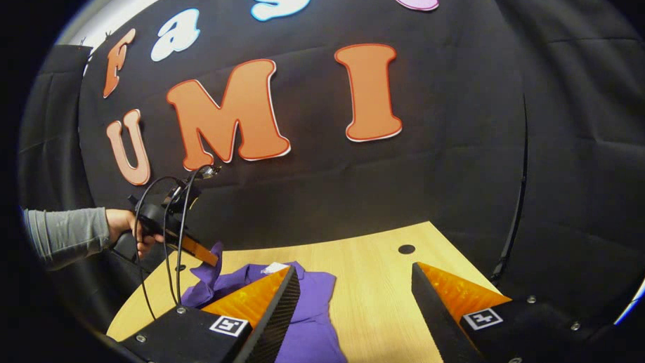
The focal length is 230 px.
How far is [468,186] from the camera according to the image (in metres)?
0.648

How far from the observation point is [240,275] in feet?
1.972

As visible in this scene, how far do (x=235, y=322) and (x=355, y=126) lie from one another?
56.8cm

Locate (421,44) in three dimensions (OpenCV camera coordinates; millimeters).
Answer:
(269, -438, 476)

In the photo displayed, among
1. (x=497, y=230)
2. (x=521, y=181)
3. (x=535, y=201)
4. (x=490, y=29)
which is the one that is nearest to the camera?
(x=490, y=29)

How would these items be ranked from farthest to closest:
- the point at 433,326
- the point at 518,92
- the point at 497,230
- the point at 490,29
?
1. the point at 497,230
2. the point at 518,92
3. the point at 490,29
4. the point at 433,326

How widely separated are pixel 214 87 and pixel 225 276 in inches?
24.88

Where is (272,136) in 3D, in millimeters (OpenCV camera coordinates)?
(-135, -133, 576)

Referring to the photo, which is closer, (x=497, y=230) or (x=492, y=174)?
(x=492, y=174)

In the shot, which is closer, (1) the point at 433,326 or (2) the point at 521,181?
(1) the point at 433,326

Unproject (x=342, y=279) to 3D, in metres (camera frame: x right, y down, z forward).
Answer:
(0.047, 0.297, 0.544)

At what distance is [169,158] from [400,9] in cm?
87.2

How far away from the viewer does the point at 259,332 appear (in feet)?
0.238

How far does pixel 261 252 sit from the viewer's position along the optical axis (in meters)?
0.764

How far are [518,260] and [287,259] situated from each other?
946 millimetres

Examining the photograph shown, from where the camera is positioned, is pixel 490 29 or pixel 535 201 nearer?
pixel 490 29

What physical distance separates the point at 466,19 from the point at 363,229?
2.906ft

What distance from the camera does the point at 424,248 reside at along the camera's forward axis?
1.959ft

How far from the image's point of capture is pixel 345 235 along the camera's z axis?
0.760 m

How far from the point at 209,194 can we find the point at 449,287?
0.710 metres

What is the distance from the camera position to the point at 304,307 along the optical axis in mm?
445

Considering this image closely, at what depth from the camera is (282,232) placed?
2.454ft

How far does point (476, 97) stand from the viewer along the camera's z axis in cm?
52.0
